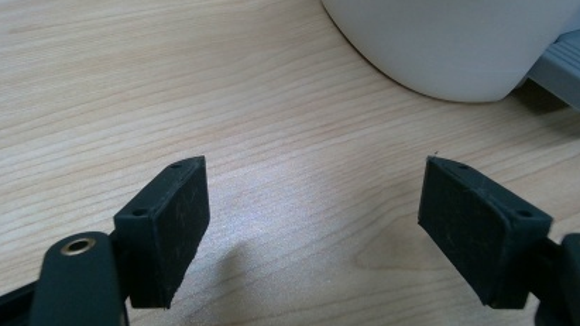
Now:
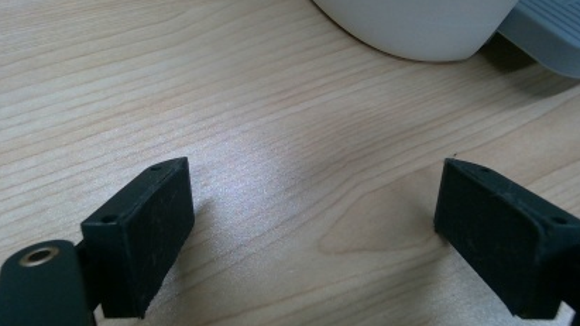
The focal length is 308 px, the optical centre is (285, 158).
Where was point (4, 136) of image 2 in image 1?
[100, 152]
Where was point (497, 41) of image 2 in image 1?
[529, 85]
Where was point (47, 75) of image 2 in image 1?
[134, 106]
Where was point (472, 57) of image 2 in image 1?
[504, 99]
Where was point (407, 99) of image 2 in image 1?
[440, 135]
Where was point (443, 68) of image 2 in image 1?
[477, 108]
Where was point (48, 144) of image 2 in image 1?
[132, 160]
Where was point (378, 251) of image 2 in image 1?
[411, 270]
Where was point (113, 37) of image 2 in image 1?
[186, 76]
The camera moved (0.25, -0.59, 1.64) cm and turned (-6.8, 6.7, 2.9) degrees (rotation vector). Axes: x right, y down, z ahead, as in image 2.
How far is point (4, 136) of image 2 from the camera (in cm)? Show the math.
Match in image 1: (100, 152)
Lens distortion: small
Corrected for the turn = (100, 152) rotated by (6.8, -6.7, -2.9) degrees = (44, 124)
Disparity in x = 44 - 4 = 40 px
Pixels from centre = 44 - 285 = -241 px
Depth = (focal length · move right - pixels from centre · move ahead) / disparity = (308 · 0.25 - (-241) · 1.64) / 40 = (77 - (-395.24)) / 40 = 472.24 / 40 = 11.8 cm
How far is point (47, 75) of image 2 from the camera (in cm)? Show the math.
Match in image 1: (134, 106)
Lens distortion: small
Corrected for the turn = (134, 106) rotated by (6.8, -6.7, -2.9) degrees = (78, 72)
Disparity in x = 78 - 47 = 31 px
Pixels from centre = 78 - 285 = -207 px
Depth = (focal length · move right - pixels from centre · move ahead) / disparity = (308 · 0.25 - (-207) · 1.64) / 31 = (77 - (-339.48)) / 31 = 416.48 / 31 = 13.4 cm
